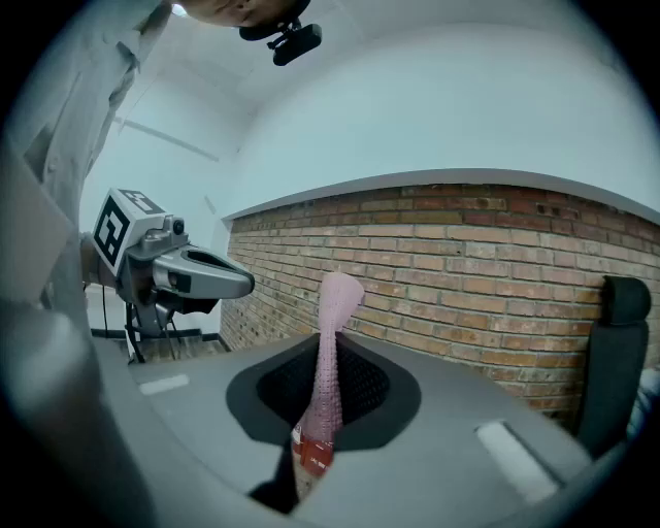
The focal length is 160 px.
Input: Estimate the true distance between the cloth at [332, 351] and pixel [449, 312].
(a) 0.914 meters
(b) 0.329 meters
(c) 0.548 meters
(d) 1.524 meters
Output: (c) 0.548 meters
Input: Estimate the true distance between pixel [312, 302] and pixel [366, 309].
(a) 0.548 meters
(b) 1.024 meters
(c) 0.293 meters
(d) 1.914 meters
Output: (c) 0.293 meters
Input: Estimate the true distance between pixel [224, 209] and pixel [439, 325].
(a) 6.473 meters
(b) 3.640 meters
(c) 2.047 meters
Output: (c) 2.047 meters
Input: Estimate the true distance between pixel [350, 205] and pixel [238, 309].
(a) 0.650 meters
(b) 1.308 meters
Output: (b) 1.308 meters
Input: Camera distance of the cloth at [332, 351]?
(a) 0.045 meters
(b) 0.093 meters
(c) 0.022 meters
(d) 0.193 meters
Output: (b) 0.093 meters
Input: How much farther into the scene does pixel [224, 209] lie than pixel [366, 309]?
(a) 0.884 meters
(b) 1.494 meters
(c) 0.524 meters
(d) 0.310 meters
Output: (a) 0.884 meters
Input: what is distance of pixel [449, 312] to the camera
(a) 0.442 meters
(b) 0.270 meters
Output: (a) 0.442 meters
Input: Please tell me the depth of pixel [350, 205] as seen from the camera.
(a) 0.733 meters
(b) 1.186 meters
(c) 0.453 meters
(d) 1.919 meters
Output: (a) 0.733 meters
